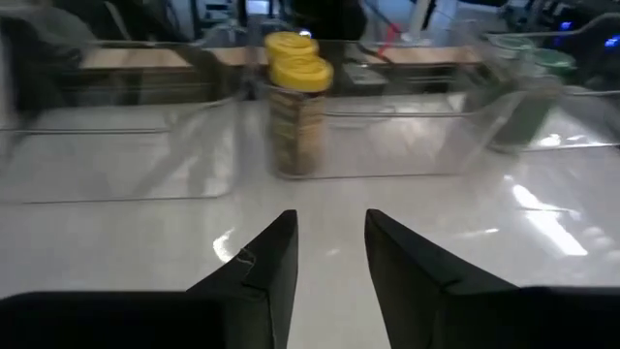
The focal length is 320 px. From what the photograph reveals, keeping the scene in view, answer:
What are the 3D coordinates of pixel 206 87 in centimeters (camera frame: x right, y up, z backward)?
(-13.7, 11.5, -41.7)

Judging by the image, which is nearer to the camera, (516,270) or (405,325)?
(405,325)

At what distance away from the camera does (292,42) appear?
0.29m

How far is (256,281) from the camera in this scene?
0.06m

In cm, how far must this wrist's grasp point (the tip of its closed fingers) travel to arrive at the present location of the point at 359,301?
15.0

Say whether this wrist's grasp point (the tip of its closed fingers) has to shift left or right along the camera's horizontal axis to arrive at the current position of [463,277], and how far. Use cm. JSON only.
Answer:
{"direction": "right", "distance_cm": 2.0}

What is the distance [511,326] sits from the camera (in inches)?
1.63

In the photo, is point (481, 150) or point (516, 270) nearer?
point (516, 270)

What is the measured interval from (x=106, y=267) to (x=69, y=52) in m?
0.29

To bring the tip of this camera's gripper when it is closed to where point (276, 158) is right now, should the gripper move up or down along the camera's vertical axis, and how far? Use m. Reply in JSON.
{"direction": "up", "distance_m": 0.035}

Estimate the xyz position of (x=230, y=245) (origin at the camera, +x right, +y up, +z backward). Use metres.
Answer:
(-0.066, -0.060, -0.262)

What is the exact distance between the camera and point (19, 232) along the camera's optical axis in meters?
0.26

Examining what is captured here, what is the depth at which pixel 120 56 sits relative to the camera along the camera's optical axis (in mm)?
401

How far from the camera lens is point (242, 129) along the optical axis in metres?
0.38

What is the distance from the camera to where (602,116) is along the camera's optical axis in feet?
1.55

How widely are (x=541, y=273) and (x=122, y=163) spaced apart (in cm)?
40.8

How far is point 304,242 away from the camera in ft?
0.89

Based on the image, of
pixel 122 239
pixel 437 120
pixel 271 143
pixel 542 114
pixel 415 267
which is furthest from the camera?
pixel 437 120

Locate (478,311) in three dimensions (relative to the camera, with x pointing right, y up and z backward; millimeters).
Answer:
(26, -21, -48)

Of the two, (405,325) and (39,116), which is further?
(39,116)

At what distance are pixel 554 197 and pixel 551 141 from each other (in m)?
0.12

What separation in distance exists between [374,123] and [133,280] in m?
0.32

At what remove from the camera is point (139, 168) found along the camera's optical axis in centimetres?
32.0

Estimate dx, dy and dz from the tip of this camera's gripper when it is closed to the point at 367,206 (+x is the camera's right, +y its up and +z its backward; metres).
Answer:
(0.047, -0.014, -0.198)

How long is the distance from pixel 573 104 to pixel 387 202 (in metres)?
0.42

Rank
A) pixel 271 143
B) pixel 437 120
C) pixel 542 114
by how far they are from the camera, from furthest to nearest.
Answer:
pixel 437 120
pixel 542 114
pixel 271 143

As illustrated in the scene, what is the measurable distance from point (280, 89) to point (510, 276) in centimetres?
24.8
